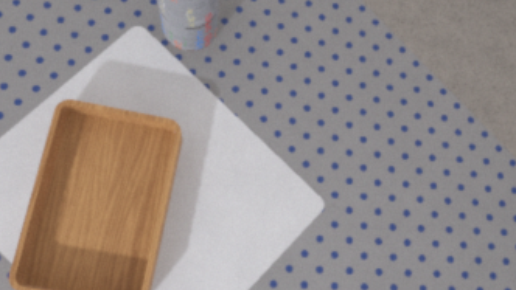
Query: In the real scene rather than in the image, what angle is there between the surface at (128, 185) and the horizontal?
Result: 0°.
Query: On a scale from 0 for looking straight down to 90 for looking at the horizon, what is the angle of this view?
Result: 16°.
